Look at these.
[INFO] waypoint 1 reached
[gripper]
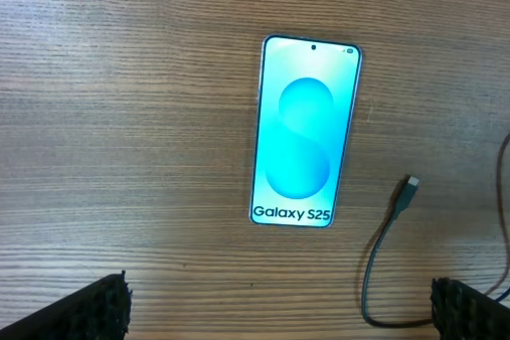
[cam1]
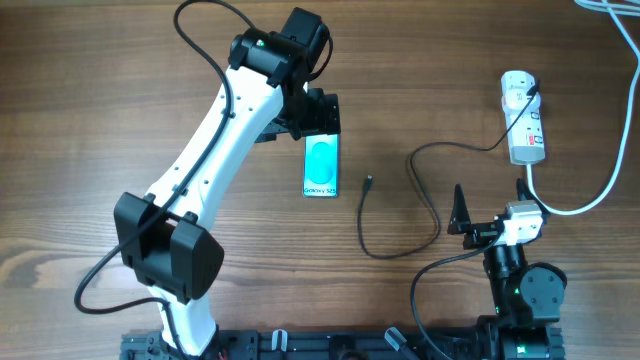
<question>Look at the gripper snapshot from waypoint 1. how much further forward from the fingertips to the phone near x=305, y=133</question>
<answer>166 millimeters</answer>
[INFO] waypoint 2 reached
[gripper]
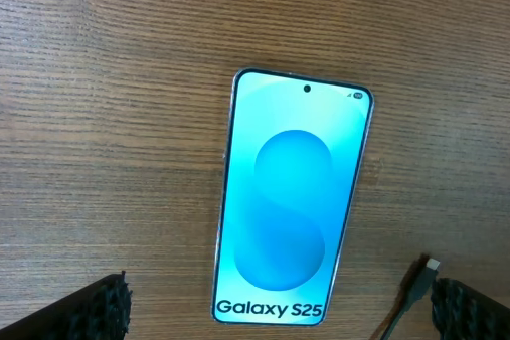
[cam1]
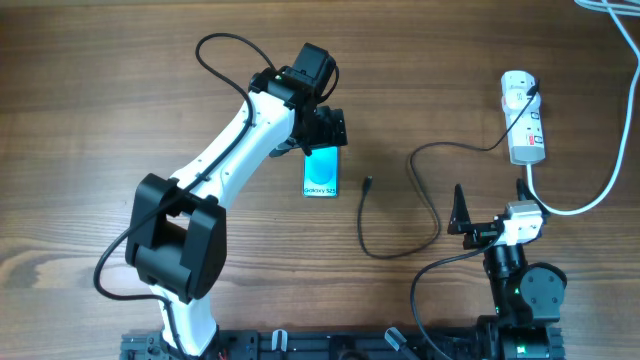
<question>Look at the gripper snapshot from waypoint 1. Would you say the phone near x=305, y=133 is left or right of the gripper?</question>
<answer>right</answer>
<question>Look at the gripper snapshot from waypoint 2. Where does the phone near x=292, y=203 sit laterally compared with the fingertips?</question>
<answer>right 3 millimeters</answer>
